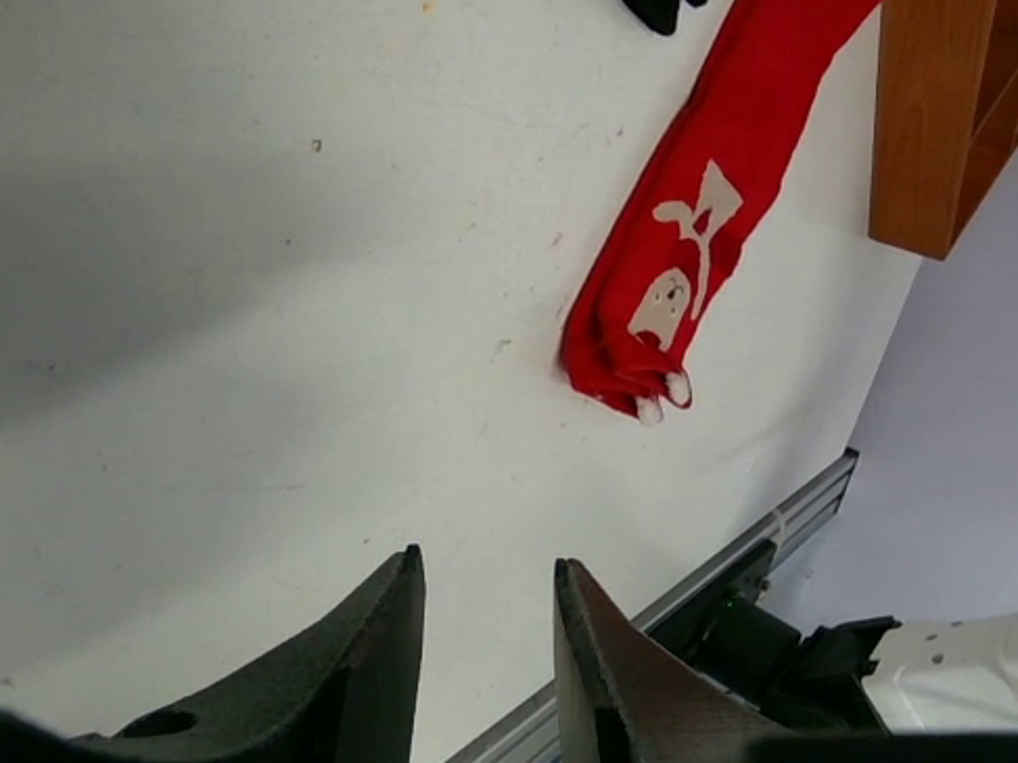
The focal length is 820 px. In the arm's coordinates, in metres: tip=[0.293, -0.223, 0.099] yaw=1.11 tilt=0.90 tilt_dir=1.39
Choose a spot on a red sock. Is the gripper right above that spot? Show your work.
Red sock: at (711, 178)
Where the gripper would land: (208, 399)
Offset right in the image ≈ 0.208 m
Offset up in the image ≈ 0.005 m
Image right, in the arm's axes = (cos(yaw), sin(yaw)) = (cos(1.11), sin(1.11)) = (0.445, 0.896)
Image up, in the arm's axes = (-sin(yaw), cos(yaw)) = (-0.896, 0.445)
Move = offset right · image right + offset up · image up = 0.208 · (0.445, 0.896) + 0.005 · (-0.896, 0.445) = (0.088, 0.189) m
Goal = tip + move = (0.293, -0.223) + (0.088, 0.189) = (0.381, -0.034) m
Length of the move = √(0.088² + 0.189²) = 0.208 m
Lined up (within 0.02 m)? 0.208 ≥ 0.02, so no
